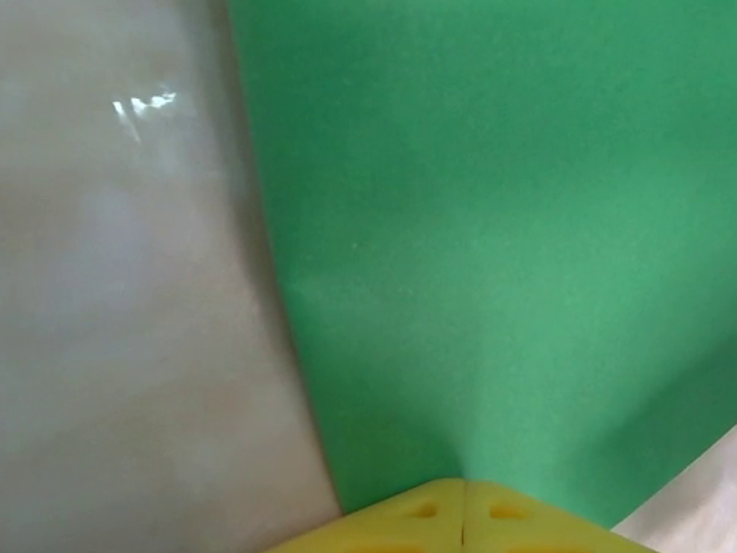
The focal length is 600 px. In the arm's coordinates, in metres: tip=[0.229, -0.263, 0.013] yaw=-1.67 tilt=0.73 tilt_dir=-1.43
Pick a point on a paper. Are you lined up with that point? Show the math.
Paper: at (544, 196)
Spot straight below the gripper: (451, 501)
Gap right in the image ≈ 0.015 m
Gap up in the image ≈ 0.048 m
Image right, in the arm's axes = (cos(yaw), sin(yaw)) = (cos(-1.67), sin(-1.67)) = (-0.099, -0.995)
Image up, in the arm's axes = (-sin(yaw), cos(yaw)) = (0.995, -0.099)
Move = gap right × image right + gap up × image up = 0.015 × (-0.099, -0.995) + 0.048 × (0.995, -0.099) = (0.046, -0.020) m
Goal = tip + move = (0.229, -0.263) + (0.046, -0.020) = (0.275, -0.283) m
Length of the move = √(0.046² + (-0.020)²) = 0.050 m
Lined up (within 0.02 m)? 0.050 ≥ 0.02, so no
